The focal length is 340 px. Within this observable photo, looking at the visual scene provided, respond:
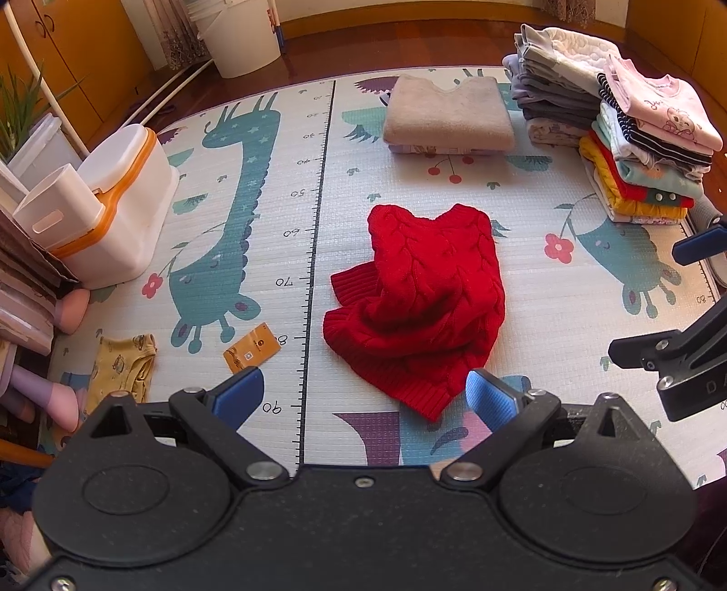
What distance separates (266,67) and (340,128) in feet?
2.247

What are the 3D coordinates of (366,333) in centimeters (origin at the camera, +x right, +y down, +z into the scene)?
(0.1, 5.2, 42.5)

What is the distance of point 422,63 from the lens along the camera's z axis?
2.906ft

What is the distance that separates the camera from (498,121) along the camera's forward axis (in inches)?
21.11

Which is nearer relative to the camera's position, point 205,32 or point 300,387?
point 300,387

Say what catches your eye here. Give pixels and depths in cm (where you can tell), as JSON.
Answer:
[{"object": "red cable-knit sweater", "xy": [427, 300]}, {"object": "folded beige sweater", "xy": [448, 114], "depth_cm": 56.0}, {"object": "yellow garment", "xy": [121, 368], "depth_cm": 48.9}, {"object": "play mat", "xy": [282, 255], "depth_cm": 56.9}, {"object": "orange card", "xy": [252, 350], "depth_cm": 48.8}]

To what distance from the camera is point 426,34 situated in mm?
1044

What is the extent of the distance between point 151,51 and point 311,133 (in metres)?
1.378

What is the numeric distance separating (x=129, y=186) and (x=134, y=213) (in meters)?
0.063

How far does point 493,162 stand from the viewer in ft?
1.986

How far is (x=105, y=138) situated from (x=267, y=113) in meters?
0.879

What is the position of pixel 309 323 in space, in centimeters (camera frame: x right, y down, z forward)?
(-8.4, 4.5, 49.9)

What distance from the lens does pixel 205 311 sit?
539mm

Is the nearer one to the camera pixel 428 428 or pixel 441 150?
pixel 428 428

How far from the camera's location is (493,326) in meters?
0.407

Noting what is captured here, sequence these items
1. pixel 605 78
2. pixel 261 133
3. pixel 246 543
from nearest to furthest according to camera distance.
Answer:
pixel 246 543
pixel 605 78
pixel 261 133

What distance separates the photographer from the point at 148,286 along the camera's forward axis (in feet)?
1.957

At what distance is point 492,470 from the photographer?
59mm
